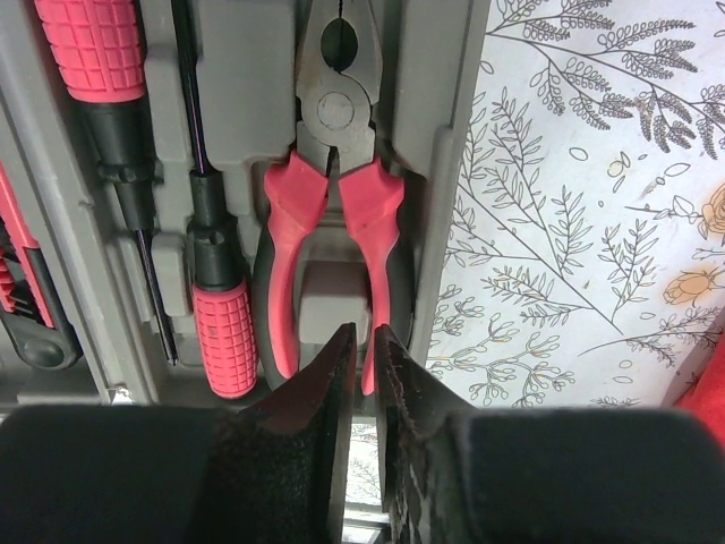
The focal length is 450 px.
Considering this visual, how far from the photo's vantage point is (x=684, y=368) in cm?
22.2

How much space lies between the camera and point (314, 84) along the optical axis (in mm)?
124

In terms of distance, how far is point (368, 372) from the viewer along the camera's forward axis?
0.18 meters

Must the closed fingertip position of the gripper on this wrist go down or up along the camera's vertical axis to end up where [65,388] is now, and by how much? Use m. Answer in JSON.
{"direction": "down", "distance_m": 0.029}

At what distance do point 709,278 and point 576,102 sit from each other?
0.353 feet

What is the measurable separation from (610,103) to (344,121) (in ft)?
0.30

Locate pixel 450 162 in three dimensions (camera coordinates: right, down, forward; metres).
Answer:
(0.025, -0.034, 0.134)

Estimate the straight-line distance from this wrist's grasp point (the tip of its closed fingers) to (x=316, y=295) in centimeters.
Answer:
2.6

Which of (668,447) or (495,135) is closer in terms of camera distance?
(668,447)

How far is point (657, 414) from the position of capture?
33mm

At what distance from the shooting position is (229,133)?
5.22 inches

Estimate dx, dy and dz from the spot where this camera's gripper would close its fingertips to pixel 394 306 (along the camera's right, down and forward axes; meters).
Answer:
(0.011, -0.008, 0.015)

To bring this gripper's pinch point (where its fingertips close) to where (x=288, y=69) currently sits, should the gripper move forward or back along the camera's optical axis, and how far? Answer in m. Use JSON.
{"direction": "back", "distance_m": 0.026}

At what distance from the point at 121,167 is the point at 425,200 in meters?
0.09

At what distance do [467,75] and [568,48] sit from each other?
0.04m

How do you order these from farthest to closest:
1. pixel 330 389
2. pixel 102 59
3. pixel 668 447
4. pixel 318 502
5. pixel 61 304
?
pixel 61 304 > pixel 102 59 > pixel 330 389 > pixel 318 502 > pixel 668 447

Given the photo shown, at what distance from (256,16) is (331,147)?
0.130 feet

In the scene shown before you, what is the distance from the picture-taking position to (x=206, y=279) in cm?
15.6

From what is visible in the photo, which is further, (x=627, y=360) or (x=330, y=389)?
(x=627, y=360)

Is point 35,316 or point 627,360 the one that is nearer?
point 35,316

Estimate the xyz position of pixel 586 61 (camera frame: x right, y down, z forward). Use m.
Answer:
(0.071, -0.070, 0.142)

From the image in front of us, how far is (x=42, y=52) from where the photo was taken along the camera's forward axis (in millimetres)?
116

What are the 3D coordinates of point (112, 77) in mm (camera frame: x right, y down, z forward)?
(-69, -54, 119)

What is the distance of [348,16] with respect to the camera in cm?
11.5

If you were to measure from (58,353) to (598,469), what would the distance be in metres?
0.20

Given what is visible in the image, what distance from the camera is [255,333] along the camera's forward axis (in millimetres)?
172

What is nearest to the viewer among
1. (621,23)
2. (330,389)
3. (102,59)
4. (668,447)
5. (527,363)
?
(668,447)
